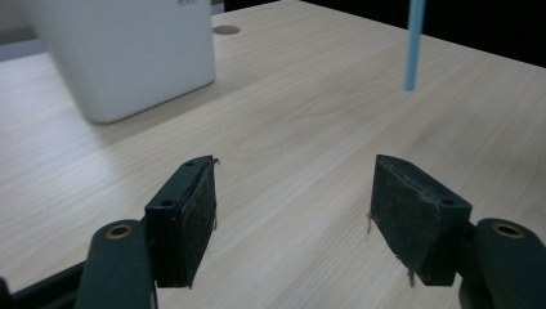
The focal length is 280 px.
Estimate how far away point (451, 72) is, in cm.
37.0
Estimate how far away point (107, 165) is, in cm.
22.3
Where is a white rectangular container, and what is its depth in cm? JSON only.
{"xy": [129, 46], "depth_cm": 23.5}
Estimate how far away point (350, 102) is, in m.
0.306
